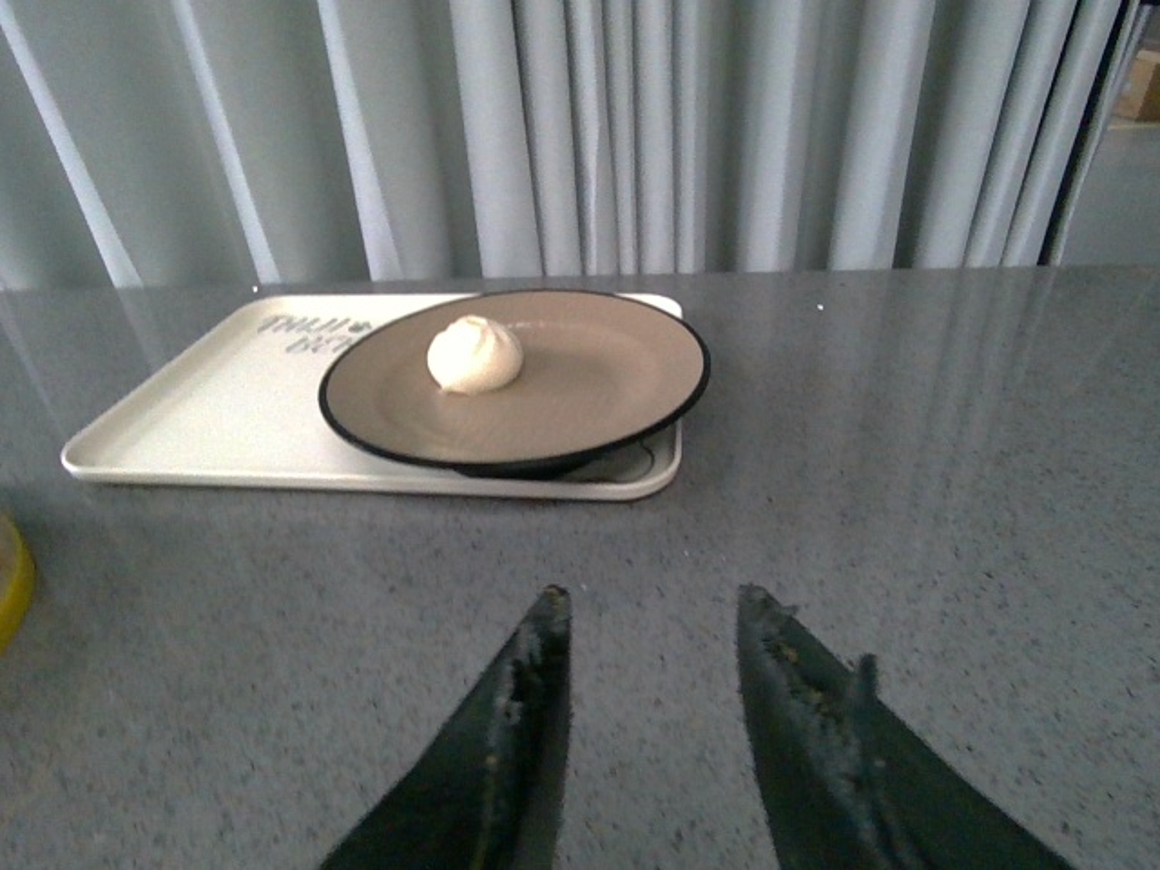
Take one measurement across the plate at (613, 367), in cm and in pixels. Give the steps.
True size ≈ 21.8 cm
Edges: (321, 383), (705, 383)
Size in the image = 705 - 321 = 384 px
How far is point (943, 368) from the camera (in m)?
0.500
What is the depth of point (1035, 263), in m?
0.658
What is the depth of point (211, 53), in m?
0.595
